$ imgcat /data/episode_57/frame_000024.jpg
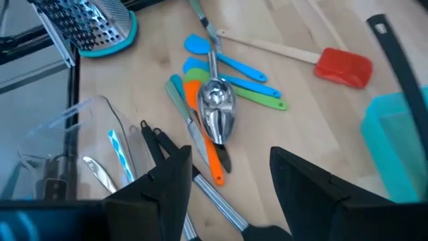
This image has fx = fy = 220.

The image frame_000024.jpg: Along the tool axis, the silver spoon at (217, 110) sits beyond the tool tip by 9.9 in.
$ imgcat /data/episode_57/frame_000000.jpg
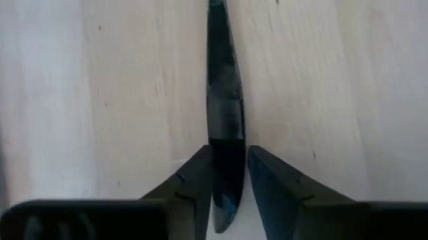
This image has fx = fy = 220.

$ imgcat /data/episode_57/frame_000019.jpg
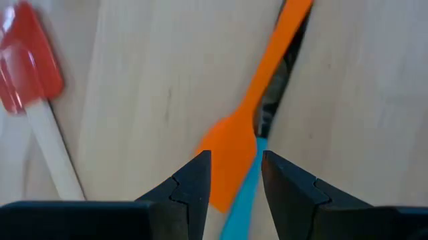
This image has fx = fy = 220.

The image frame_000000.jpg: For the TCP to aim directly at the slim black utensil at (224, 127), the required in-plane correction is 0.2 in left and 0.9 in up.
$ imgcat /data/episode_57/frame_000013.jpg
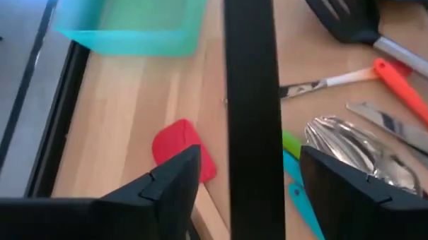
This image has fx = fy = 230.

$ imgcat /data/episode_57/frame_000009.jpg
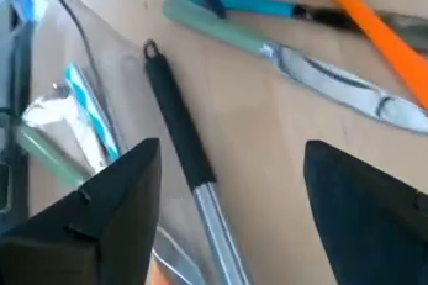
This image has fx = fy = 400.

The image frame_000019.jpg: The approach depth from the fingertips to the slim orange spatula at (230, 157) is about 1.3 in.
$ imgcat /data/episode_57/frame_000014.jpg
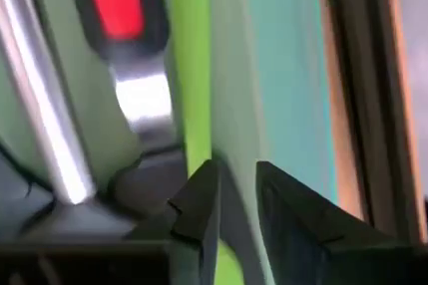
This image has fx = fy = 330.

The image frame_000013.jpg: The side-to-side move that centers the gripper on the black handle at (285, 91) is 2.4 in right.
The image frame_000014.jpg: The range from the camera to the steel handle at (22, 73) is 4.2 in.
